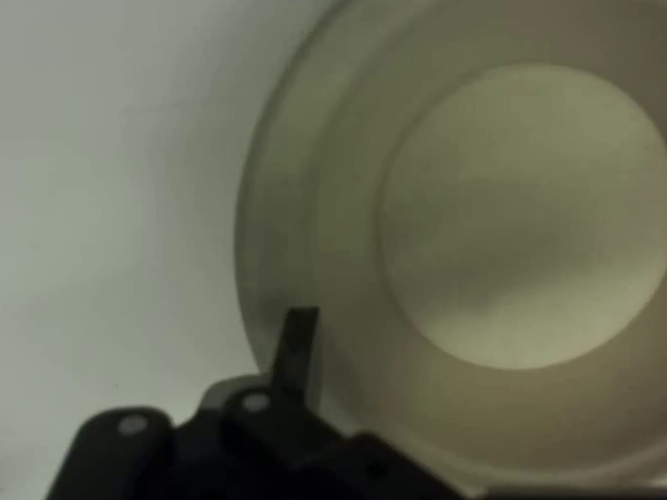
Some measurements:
Determine the distance from the surface at 664,473 to the surface at 337,442. Answer: 4.9 in
does the plate @ 535,203 sit closer to the lens than the surface at 337,442 does
(Y/N) Answer: N
Work out how far the surface at 88,291 is from the camera's viewpoint. Answer: 8.0 in
Does the surface at 184,240 lie farther from the camera than the surface at 133,422? (Y/N) Answer: Y
what is distance of the surface at 476,84 to the camera Answer: 7.5 in
What's the straight distance from the plate @ 535,203 over to the surface at 476,84? Answer: 1.5 in
Along the viewing direction, how far away is the surface at 664,473? Answer: 7.3 in
